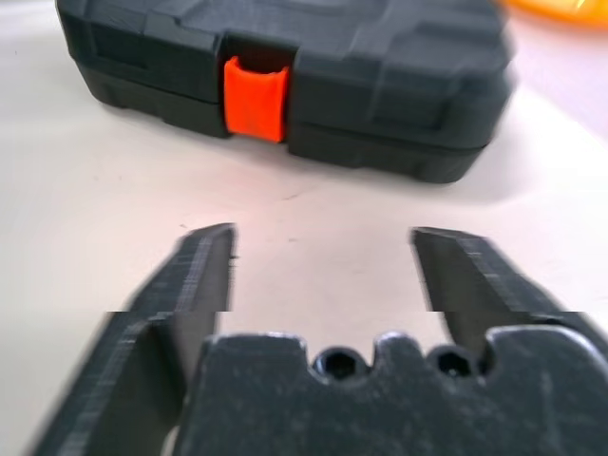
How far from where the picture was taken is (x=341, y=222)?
18.8 centimetres

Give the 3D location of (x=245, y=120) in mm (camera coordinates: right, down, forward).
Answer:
(-28, -52, 190)

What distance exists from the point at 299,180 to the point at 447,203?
0.266ft

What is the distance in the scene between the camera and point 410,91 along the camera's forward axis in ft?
0.53

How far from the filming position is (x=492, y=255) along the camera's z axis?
8.0cm

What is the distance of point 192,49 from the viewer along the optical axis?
6.86 inches

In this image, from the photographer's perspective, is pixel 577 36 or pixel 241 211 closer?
pixel 241 211

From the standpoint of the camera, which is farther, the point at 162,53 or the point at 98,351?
the point at 162,53

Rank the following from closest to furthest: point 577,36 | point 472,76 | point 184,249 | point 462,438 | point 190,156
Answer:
point 462,438, point 184,249, point 472,76, point 190,156, point 577,36

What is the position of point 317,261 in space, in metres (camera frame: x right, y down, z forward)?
(0.007, 0.017, 0.171)

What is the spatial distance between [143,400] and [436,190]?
18.6 centimetres

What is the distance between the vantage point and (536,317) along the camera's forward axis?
0.07 meters

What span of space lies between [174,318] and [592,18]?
48.7 cm

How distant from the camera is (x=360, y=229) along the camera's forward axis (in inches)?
7.33

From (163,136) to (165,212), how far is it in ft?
0.19

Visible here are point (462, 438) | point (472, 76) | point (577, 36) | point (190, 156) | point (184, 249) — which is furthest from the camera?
point (577, 36)

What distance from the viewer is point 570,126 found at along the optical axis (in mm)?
269

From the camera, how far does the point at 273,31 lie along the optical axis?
0.565 ft

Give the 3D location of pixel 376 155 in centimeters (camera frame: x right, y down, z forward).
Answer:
(3.8, -3.5, 19.0)

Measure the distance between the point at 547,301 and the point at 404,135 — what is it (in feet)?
0.40

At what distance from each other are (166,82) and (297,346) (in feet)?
0.59

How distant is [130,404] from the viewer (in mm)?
60

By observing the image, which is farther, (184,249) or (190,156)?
(190,156)
